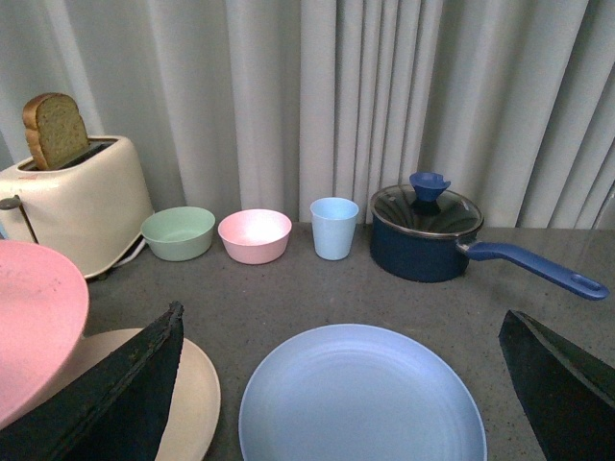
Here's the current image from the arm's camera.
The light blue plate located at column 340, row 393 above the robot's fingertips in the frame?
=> No.
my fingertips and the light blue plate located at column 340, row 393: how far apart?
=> Straight-line range from the fingertips to the light blue plate located at column 340, row 393: 12.9 in.
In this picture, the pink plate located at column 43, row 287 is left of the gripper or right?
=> Horizontally, the pink plate located at column 43, row 287 is offset from the gripper to the left.
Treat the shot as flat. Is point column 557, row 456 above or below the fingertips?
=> In the shot, point column 557, row 456 is below the fingertips.
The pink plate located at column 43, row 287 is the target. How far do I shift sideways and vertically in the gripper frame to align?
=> Aligning the claw with the pink plate located at column 43, row 287 in gripper coordinates takes 10.2 in to the left and 6.1 in down.
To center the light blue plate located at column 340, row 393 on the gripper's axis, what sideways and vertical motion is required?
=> The sideways and vertical offset from the gripper's axis to the light blue plate located at column 340, row 393 is 1.0 in to the right and 10.6 in down.
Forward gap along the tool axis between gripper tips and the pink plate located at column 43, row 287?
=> Moving straight along its axis, the tool tip reaches the level of the pink plate located at column 43, row 287 after 8.3 in.
